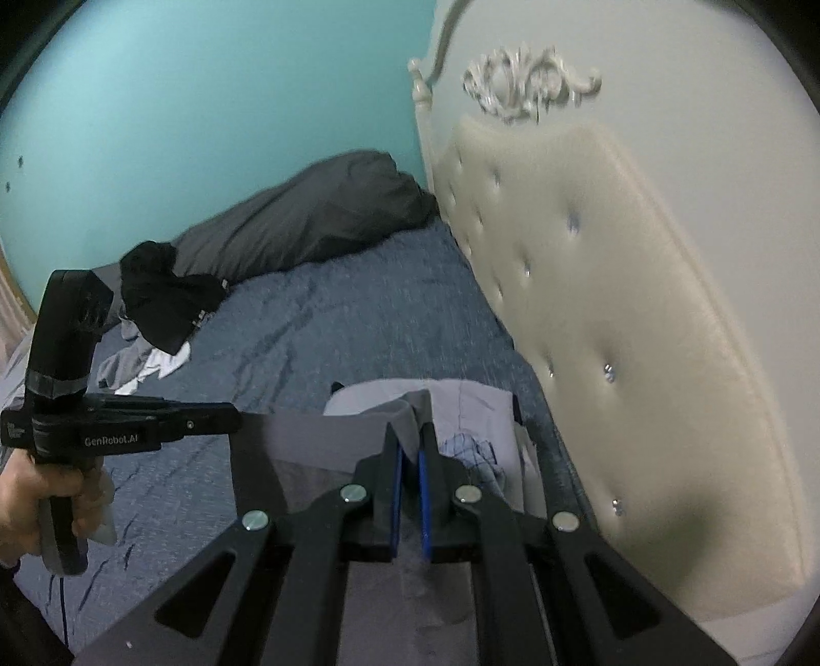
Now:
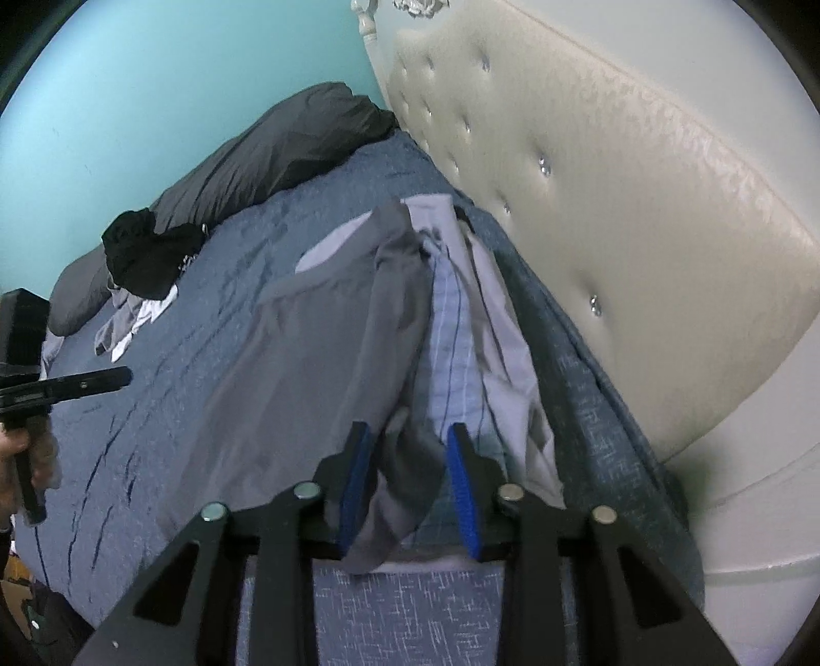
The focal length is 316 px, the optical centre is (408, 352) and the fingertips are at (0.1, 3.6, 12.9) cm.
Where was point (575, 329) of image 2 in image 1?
[593, 513]
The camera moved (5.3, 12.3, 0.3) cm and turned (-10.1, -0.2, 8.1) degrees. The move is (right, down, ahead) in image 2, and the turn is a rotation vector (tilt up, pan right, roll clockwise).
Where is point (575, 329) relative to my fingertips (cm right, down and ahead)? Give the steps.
Same point in image 1: (593, 513)
Lens distortion: too large to triangulate
Depth ≈ 29.0 cm
Right of the camera ≈ 17.1 cm
Down from the camera ≈ -2.4 cm
Offset = (right, down, depth) - fingertips = (17.1, -2.4, 29.0) - (0.1, 3.6, 12.9) = (17.0, -6.0, 16.1) cm
Would the fingertips close on that exact spot? no
